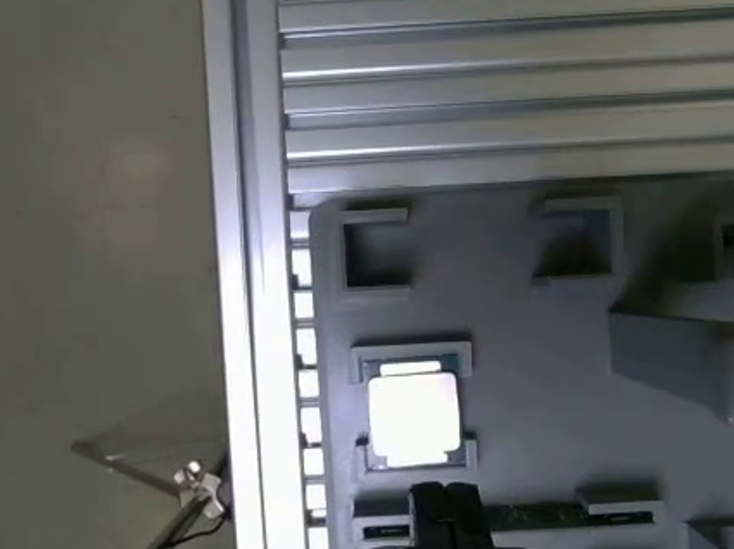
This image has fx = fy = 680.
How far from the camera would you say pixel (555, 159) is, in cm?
33.3 cm
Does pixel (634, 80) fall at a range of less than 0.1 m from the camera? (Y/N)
N
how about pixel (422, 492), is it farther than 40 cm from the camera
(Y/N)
N
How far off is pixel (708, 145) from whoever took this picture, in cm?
33.2 cm
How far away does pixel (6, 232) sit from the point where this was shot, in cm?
119.1 cm
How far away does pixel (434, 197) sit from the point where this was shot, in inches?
12.9 in
